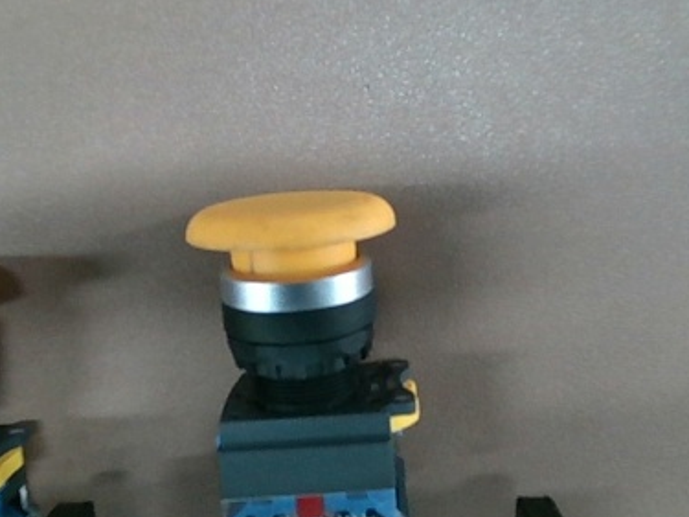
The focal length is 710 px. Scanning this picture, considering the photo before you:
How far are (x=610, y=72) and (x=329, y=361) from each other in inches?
3.33

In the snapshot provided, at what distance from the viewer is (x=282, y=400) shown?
0.462 ft

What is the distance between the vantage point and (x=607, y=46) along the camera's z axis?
14.9 centimetres

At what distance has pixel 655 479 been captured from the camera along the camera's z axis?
162 mm

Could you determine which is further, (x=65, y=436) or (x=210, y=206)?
(x=65, y=436)

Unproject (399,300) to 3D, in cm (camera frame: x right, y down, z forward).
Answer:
(1.2, 0.9, 15.8)

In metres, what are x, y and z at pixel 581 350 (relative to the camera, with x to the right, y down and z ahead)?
(0.053, 0.021, 0.158)

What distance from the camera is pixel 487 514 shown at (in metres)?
0.165

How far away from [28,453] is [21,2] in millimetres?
100

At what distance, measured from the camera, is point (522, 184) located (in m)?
0.153

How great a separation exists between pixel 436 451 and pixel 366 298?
0.147 feet

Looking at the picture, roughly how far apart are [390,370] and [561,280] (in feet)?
0.140

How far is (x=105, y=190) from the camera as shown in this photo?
15.6 cm

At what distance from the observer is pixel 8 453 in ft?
0.503

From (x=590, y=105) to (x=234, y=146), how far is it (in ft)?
0.252

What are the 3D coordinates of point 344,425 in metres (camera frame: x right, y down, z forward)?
(0.000, 0.032, 0.137)

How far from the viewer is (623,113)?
0.151m

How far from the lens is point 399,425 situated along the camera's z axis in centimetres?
13.9

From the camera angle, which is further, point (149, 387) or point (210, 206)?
point (149, 387)
